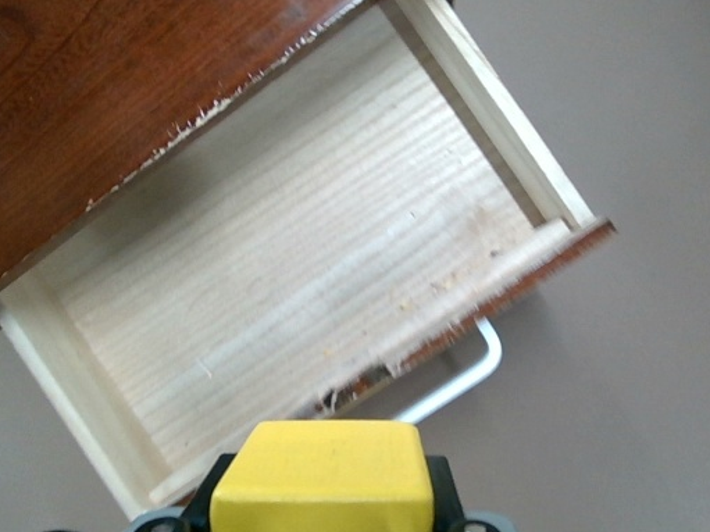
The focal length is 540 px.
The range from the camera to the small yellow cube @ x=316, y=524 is 11.4 centimetres.
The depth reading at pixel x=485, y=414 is 45.5 centimetres.
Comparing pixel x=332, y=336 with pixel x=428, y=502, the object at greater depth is pixel x=332, y=336.
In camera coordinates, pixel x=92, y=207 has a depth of 28.4 centimetres.
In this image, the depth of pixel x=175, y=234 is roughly 36.9 centimetres.
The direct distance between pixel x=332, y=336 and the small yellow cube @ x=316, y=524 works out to 24.4 centimetres.
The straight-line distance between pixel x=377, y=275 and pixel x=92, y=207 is 17.1 centimetres.
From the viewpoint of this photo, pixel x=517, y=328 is 45.7 centimetres away.
